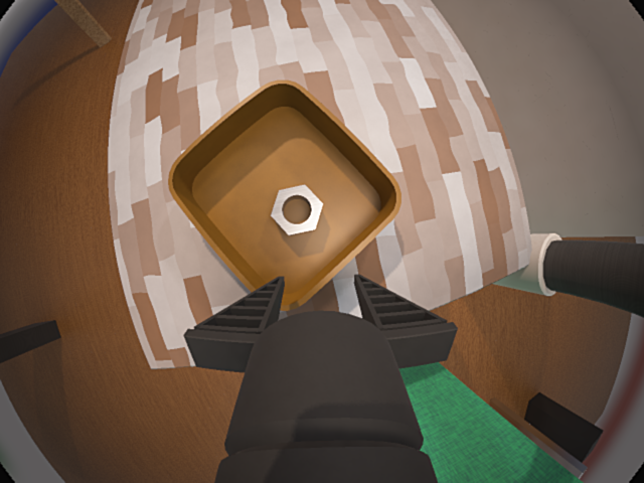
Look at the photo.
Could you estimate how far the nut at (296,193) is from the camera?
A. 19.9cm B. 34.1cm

A. 19.9cm

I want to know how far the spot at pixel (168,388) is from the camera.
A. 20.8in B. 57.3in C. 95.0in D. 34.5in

D. 34.5in

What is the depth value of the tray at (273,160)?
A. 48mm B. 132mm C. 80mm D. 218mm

D. 218mm

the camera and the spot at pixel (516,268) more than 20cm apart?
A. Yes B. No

A. Yes

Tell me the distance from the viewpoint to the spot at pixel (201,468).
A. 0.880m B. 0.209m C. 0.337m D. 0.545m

A. 0.880m

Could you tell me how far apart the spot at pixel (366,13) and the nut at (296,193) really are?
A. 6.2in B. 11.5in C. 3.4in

B. 11.5in

